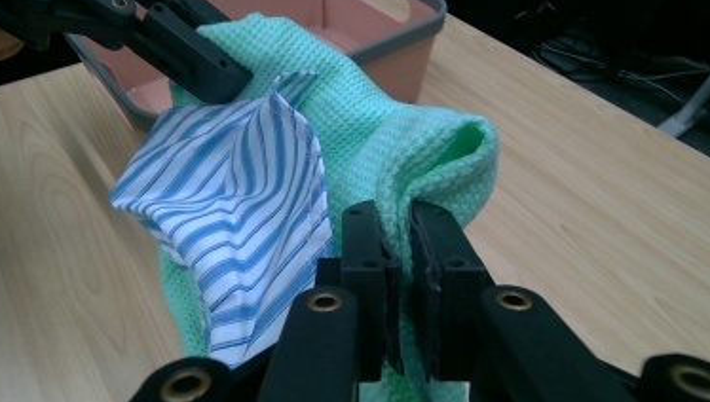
Which has the larger depth value, the pink bin @ (x=373, y=18) or the spot at (x=130, y=325)?
(a) the spot at (x=130, y=325) (b) the pink bin @ (x=373, y=18)
(b)
Which sits closer to the camera, the spot at (x=595, y=342) or the spot at (x=505, y=18), in this frame?
(a) the spot at (x=505, y=18) (b) the spot at (x=595, y=342)
(b)
Distance from camera: which is greater, the spot at (x=63, y=382) or the spot at (x=103, y=14)?
(a) the spot at (x=63, y=382) (b) the spot at (x=103, y=14)
(a)
Which is at less depth: the spot at (x=593, y=90) or the spot at (x=433, y=239)?
(a) the spot at (x=593, y=90) (b) the spot at (x=433, y=239)
(b)
Next, the distance between the pink bin @ (x=373, y=18) and the spot at (x=505, y=18).
(a) 249.1 cm (b) 952.3 cm (c) 127.4 cm (d) 487.0 cm
(c)
Find the distance between the spot at (x=593, y=90) and the spot at (x=595, y=342).
(a) 348.4 cm (b) 75.3 cm (c) 161.9 cm (d) 35.0 cm
(c)
